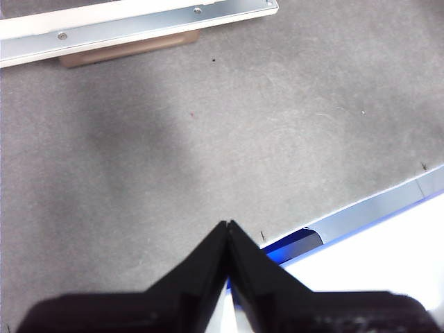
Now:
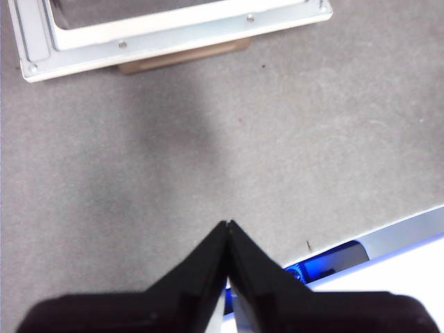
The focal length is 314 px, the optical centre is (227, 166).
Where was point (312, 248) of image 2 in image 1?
[266, 237]
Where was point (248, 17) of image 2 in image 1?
[195, 10]
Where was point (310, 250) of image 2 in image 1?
[264, 240]
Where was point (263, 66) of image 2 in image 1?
[214, 60]
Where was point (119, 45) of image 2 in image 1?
[59, 36]
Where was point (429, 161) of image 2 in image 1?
[371, 151]
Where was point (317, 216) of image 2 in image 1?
[270, 207]
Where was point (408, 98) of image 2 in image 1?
[351, 91]
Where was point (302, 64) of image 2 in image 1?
[252, 58]
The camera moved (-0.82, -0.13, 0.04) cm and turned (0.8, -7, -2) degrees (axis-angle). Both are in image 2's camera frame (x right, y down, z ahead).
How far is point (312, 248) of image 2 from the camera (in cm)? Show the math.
Match in image 1: (266, 237)
Lens distortion: small
Without the rotation = (266, 237) rotated by (-0.8, 7, 2) degrees = (303, 245)
Disparity in x = 303 − 312 = -9 px, too small to triangulate
Estimated depth ≈ 30.0 cm
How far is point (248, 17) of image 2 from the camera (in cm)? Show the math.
Match in image 1: (195, 10)
Lens distortion: small
Without the rotation = (195, 10) rotated by (-0.8, 7, 2) degrees = (239, 16)
Disparity in x = 239 − 248 = -9 px, too small to triangulate
Estimated depth ≈ 30.1 cm
